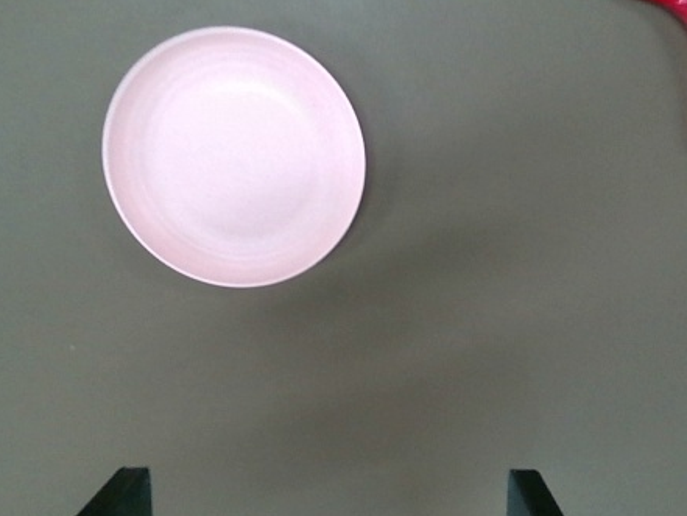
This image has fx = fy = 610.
- distance camera the pink plate at x=234, y=153
- 0.471 metres
- Sideways, where's the pink plate at x=234, y=153 compared to the fingertips?
- Left by 0.096 metres
- Is moving up or moving down in the wrist cam view what aims the gripper at the pink plate at x=234, y=153?
- Up
